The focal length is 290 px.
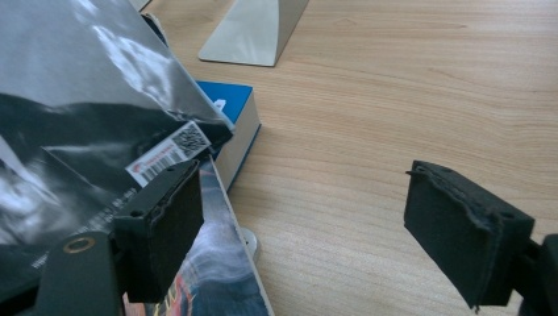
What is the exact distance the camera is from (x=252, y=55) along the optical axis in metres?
0.264

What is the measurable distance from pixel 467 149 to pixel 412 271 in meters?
0.087

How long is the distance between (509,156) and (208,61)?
0.249m

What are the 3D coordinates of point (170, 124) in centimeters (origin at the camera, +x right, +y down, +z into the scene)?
(-5.3, -1.6, 14.0)

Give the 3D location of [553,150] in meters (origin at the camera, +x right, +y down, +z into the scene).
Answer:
(0.163, -0.004, 0.168)

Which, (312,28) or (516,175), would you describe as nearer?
(516,175)

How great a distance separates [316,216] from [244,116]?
0.077m

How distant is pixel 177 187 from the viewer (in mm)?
75

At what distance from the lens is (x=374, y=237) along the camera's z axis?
0.526ft

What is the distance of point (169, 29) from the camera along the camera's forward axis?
31.9cm

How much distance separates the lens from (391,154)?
0.186m

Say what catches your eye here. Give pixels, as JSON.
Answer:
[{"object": "blue book", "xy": [234, 121]}]

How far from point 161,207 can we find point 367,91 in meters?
0.191

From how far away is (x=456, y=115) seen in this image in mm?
194

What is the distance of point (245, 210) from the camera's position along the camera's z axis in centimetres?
18.4

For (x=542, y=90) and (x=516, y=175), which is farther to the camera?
(x=542, y=90)

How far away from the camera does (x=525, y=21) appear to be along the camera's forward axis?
0.752 feet

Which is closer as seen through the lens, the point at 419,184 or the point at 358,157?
the point at 419,184
